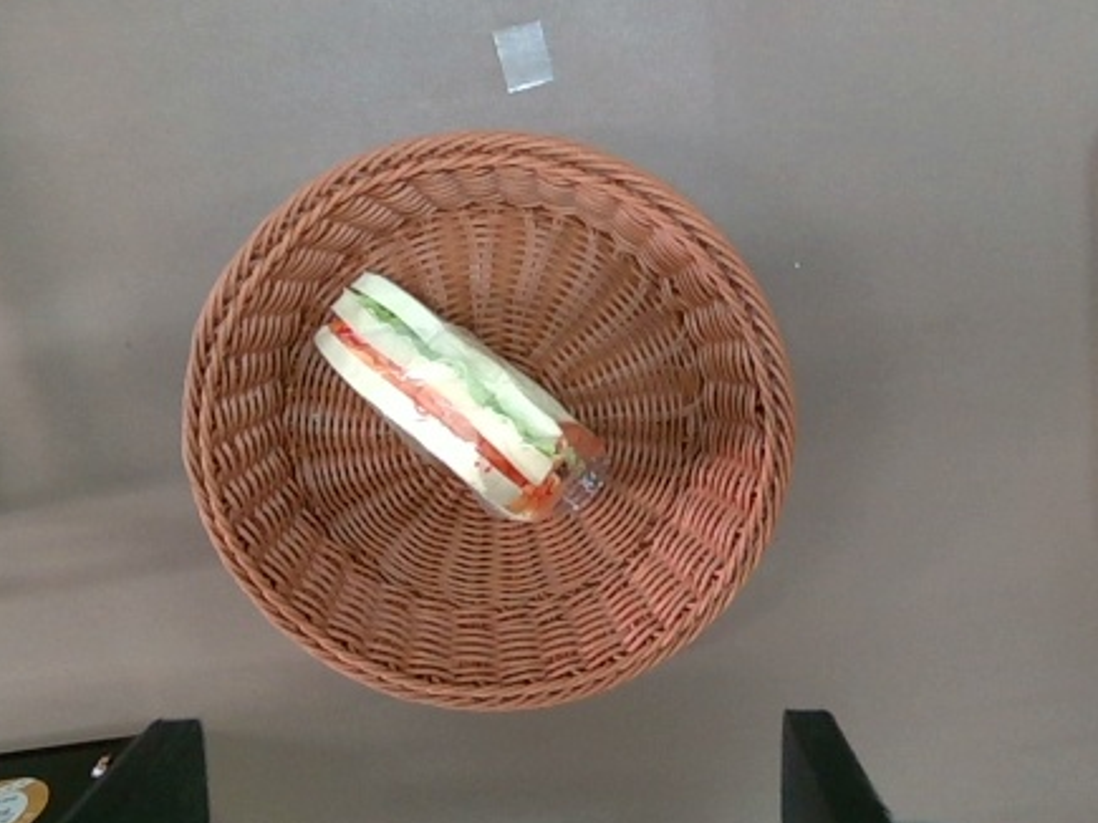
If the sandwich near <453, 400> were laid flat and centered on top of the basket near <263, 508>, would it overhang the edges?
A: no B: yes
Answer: A
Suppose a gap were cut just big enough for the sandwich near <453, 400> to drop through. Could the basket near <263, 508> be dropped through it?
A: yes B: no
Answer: B
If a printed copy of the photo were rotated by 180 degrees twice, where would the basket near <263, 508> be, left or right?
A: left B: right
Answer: A
